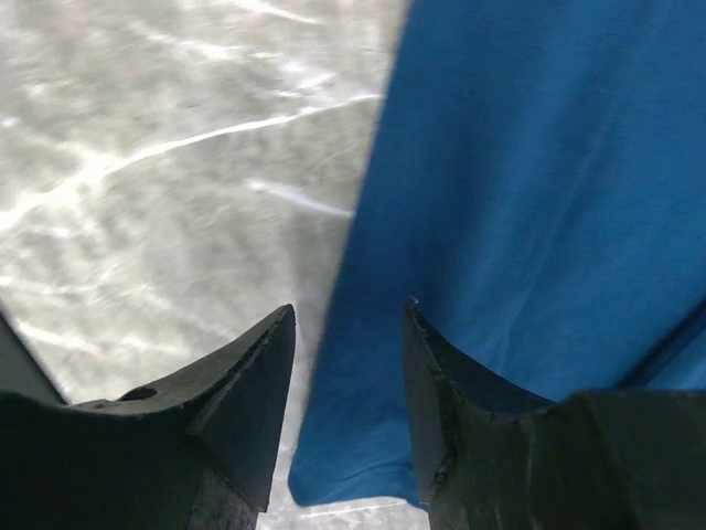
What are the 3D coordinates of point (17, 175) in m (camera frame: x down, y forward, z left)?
(-0.027, 0.133, 0.107)

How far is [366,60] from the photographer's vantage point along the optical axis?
11.8cm

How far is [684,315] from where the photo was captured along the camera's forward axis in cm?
16.3

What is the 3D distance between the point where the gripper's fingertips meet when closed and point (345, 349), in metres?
0.027

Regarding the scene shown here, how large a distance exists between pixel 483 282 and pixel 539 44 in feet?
0.250

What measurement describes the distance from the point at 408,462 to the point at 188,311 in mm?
122

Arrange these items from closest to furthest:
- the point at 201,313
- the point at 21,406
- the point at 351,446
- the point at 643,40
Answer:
the point at 21,406 < the point at 643,40 < the point at 201,313 < the point at 351,446

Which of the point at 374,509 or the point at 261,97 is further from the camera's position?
the point at 374,509

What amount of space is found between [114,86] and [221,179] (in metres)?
0.038

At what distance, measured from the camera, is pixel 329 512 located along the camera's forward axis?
0.235m

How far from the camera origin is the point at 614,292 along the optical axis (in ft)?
0.518

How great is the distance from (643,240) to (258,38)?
138 mm

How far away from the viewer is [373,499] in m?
0.229

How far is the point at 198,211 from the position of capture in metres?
0.141

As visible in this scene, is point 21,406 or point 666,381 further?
point 666,381

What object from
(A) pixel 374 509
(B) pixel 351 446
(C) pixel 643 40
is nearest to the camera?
(C) pixel 643 40

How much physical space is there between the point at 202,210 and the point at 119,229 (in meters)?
0.030

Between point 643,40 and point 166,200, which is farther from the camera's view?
point 166,200

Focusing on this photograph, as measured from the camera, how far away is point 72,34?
0.373 feet

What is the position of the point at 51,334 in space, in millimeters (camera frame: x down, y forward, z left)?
(28, 167, 121)

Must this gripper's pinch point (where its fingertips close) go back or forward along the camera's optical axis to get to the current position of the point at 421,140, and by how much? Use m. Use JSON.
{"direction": "back", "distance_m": 0.021}

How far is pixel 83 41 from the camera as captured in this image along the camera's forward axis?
0.376ft

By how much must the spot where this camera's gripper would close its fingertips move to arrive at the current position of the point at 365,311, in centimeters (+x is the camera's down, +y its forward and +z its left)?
(0.0, 1.3, -0.7)

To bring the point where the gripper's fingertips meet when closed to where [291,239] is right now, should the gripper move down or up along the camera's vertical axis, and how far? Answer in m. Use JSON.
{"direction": "up", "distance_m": 0.026}

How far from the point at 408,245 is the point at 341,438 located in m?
0.099

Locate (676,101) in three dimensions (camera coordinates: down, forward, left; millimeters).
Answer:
(-46, 123, -91)

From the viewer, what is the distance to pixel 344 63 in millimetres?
119
